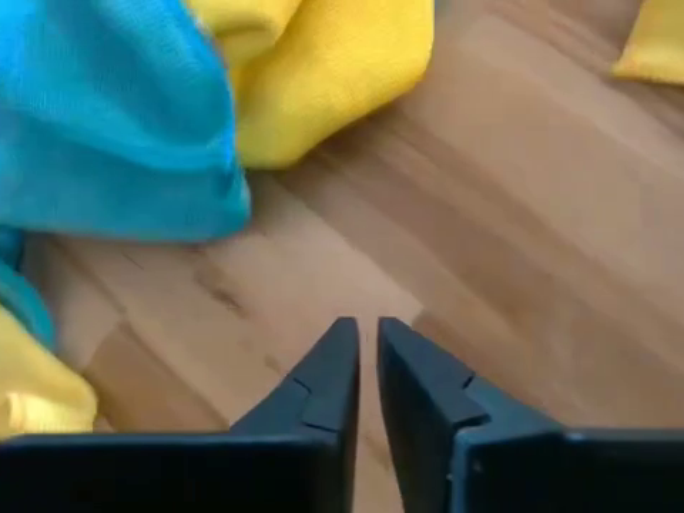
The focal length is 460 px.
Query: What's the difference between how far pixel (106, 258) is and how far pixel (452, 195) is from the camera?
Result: 3.8 centimetres more distance.
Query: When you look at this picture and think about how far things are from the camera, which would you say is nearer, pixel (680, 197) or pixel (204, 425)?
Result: It looks like pixel (680, 197) is nearer.
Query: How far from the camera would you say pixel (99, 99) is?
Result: The camera is 15.6 centimetres from pixel (99, 99).
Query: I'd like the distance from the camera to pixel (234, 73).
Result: Pixel (234, 73) sits about 16.2 centimetres away.
